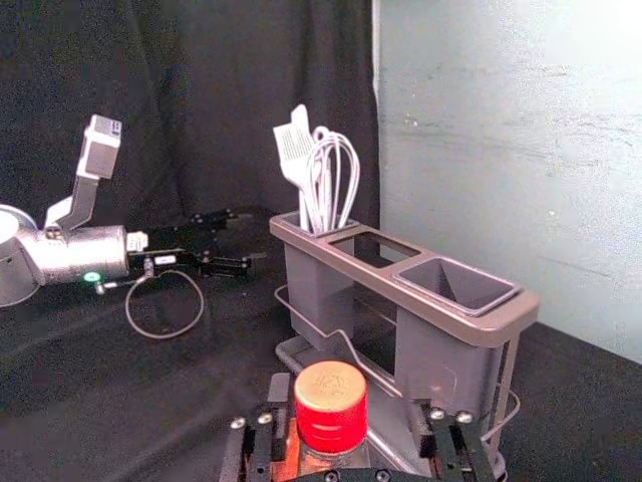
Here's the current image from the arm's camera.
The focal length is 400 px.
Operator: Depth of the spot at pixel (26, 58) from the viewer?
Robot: 65.4 cm
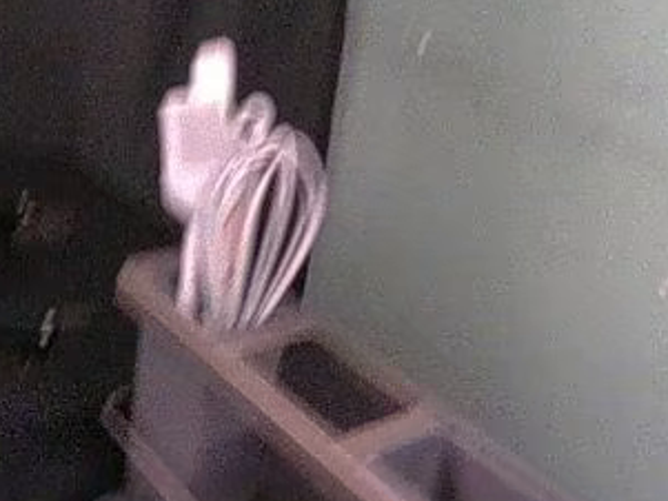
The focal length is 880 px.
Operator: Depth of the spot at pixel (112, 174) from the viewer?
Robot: 100.6 cm
